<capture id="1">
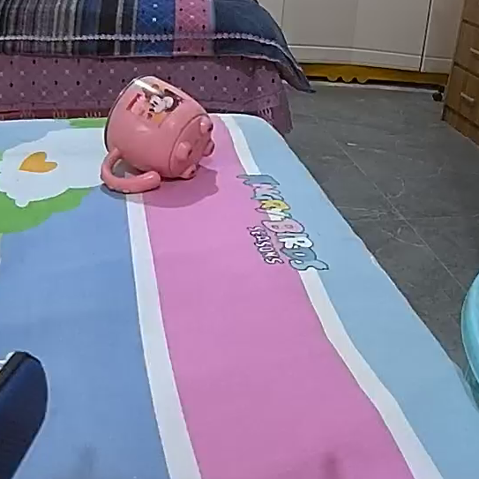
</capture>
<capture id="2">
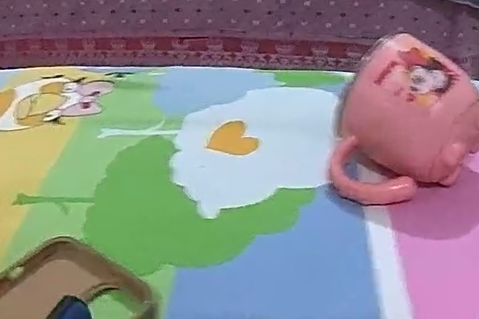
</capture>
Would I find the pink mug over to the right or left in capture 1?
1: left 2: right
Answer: 1
